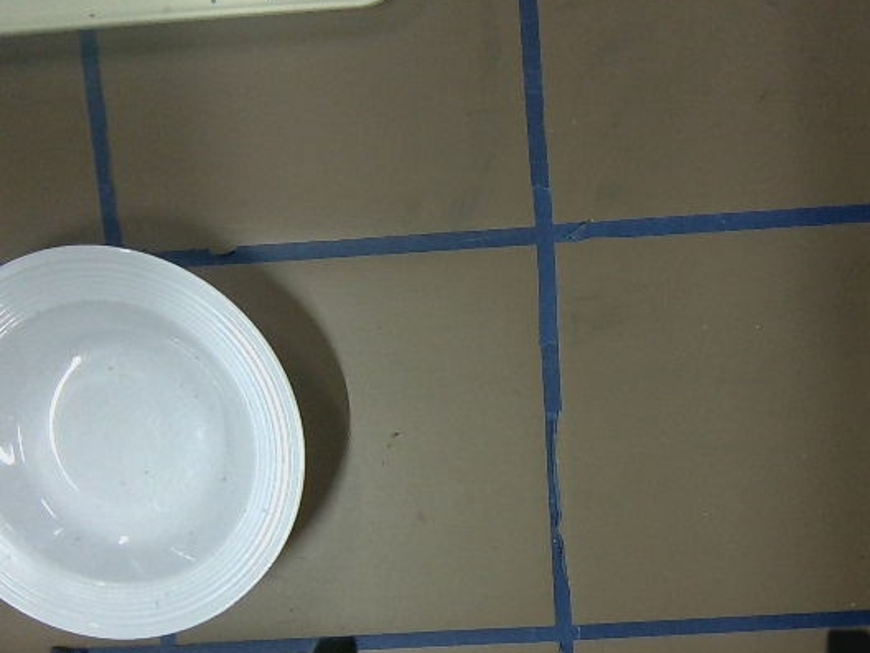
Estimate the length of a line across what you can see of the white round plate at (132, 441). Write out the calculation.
True span: about 21.8 cm
Edge pixels: (152, 256), (152, 637)
Apparent span = 637 - 256 = 381 px
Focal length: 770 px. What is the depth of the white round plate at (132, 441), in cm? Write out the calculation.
Distance = focal length * true span / apparent span = 770 * 21.8 / 381 = 44.1 cm
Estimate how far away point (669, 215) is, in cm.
43.1
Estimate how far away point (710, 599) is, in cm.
46.4
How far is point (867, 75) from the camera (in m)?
0.418
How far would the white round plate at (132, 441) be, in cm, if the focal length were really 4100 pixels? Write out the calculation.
Distance = focal length * true span / apparent span = 4100 * 21.8 / 381 = 234.6 cm
